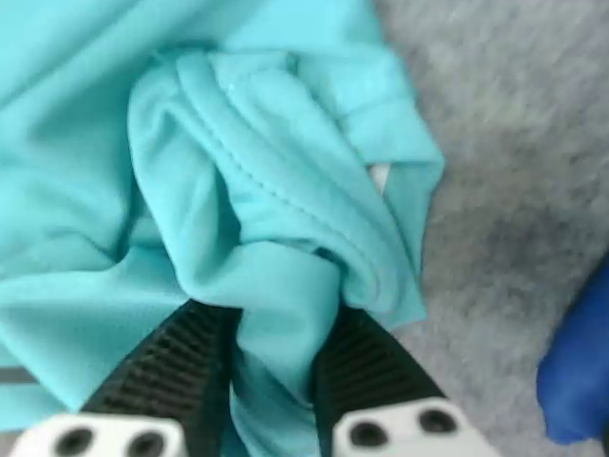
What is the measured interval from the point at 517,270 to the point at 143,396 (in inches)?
3.86

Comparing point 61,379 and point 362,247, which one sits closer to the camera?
point 362,247

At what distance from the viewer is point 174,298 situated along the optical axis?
0.386 feet

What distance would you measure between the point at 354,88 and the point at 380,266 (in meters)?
0.040

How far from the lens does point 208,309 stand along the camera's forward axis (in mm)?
109

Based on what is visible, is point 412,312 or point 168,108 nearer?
point 168,108

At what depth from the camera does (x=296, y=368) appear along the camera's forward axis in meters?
0.100

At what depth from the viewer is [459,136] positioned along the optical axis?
10.3 cm

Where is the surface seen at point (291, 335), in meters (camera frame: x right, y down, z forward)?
(-0.003, 0.024, 0.099)

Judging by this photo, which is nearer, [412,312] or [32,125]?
[32,125]

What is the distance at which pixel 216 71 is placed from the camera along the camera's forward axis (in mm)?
95

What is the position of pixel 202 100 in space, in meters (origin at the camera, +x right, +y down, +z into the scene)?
(-0.022, -0.028, 0.095)

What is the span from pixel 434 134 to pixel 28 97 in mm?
91

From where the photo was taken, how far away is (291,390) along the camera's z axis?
4.13 inches

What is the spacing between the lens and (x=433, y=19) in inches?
3.60

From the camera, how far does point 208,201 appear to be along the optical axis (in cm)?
10.1

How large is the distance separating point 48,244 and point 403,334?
0.103m

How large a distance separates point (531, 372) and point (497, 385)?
11 millimetres

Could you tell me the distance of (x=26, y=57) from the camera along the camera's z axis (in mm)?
91

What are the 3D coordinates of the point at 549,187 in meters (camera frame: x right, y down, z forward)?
(0.060, -0.010, 0.109)

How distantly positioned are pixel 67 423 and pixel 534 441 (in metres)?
0.152
